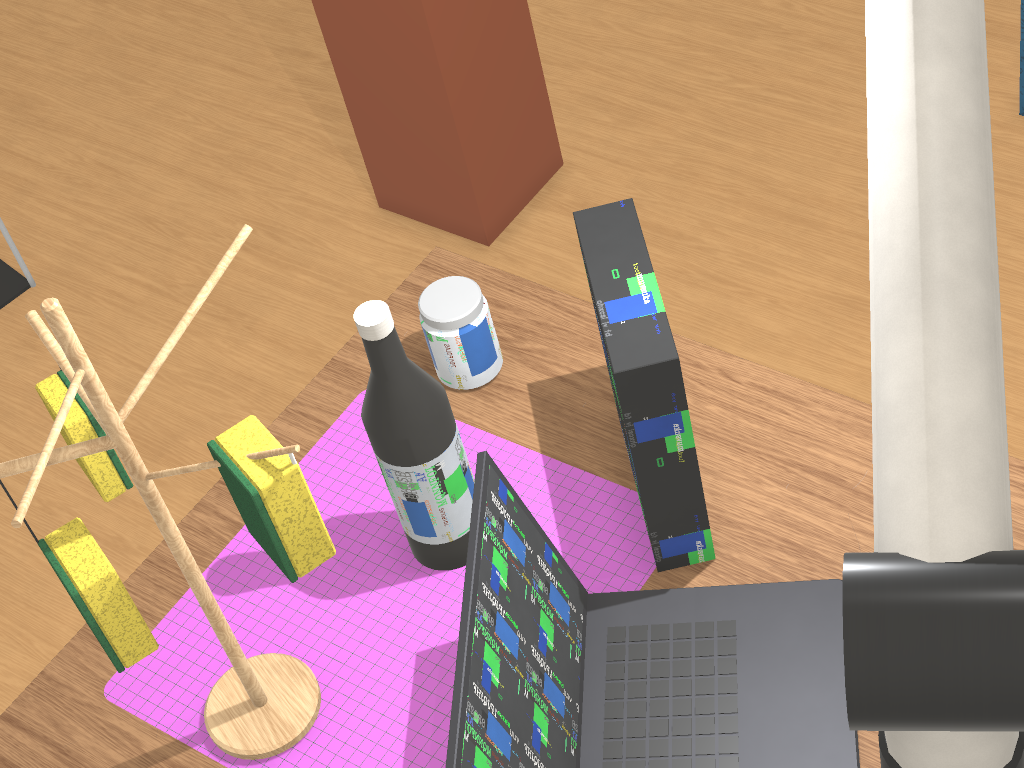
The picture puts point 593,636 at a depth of 5 feet.
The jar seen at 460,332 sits 6 feet from the camera.
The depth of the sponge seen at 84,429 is 5 feet.
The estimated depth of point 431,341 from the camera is 6 feet.
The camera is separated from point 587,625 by 5 feet.
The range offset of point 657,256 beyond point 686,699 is 5 feet.
